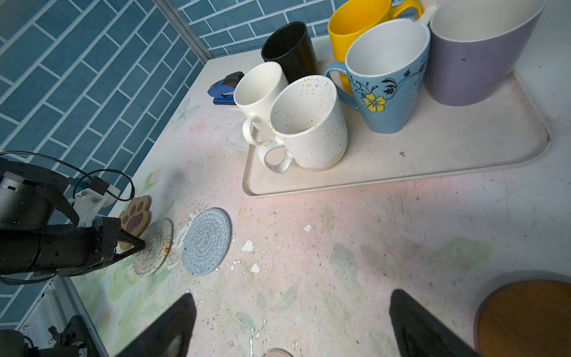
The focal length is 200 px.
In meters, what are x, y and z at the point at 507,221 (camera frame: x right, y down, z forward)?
(0.211, 0.031, 0.195)

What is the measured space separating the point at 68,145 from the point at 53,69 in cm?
16.0

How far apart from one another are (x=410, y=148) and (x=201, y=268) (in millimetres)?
351

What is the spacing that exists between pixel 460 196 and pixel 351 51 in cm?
19.5

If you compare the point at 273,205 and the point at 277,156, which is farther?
the point at 277,156

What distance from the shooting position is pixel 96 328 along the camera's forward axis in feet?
1.247

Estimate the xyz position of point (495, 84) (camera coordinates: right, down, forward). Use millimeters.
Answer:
(232, -109, 228)

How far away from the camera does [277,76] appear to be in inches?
11.82

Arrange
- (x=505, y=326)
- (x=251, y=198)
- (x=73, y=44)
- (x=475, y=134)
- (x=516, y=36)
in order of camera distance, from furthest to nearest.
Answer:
(x=73, y=44)
(x=251, y=198)
(x=475, y=134)
(x=516, y=36)
(x=505, y=326)

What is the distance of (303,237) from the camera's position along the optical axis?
0.911 ft

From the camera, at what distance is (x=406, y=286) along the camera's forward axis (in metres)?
0.208

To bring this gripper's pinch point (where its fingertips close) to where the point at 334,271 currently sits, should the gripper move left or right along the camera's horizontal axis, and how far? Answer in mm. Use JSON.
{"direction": "right", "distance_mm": 54}

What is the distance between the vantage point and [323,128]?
8.91 inches

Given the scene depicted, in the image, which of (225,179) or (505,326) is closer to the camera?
(505,326)

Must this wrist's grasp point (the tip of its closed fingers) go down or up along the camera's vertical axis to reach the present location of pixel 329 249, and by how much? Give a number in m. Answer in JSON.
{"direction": "down", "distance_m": 0.025}

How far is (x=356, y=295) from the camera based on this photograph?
0.223m

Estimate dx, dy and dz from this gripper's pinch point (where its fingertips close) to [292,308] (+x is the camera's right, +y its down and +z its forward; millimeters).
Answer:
(3, 89, 151)

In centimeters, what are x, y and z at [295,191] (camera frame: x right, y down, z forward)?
(0.8, 0.8, 30.8)

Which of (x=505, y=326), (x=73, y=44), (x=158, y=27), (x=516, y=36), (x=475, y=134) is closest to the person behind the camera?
(x=505, y=326)

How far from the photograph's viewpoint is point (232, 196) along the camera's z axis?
371 mm

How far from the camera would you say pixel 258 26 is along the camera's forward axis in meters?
0.554

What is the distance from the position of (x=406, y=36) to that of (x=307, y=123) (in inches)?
5.97

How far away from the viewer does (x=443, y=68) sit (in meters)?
0.228

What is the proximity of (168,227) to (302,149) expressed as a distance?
12.88 inches

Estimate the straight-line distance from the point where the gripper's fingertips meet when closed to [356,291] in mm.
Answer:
161

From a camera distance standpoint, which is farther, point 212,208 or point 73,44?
point 73,44

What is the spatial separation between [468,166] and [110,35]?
814 millimetres
